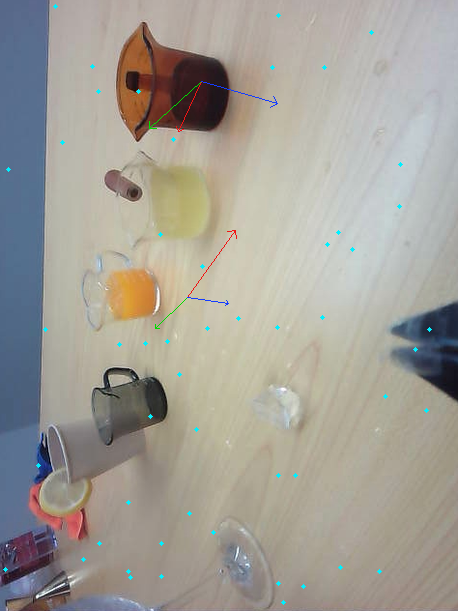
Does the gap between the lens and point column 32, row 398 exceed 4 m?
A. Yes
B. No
B

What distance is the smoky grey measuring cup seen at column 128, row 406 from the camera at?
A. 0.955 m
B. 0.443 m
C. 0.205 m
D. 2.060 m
B

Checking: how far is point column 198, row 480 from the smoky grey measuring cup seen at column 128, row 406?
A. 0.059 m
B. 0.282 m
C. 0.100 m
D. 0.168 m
C

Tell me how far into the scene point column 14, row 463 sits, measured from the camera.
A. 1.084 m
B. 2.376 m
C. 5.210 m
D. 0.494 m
B

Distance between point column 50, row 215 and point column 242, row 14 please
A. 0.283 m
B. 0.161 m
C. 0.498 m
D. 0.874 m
C

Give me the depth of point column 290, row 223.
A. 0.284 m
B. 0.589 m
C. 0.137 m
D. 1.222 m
A

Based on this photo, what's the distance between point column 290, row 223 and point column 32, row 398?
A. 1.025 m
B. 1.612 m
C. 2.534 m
C

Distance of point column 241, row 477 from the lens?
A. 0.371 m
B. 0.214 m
A

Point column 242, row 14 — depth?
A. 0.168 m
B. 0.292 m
B

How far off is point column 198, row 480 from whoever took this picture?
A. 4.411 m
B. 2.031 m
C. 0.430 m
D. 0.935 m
C

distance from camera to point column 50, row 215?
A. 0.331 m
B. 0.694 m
B

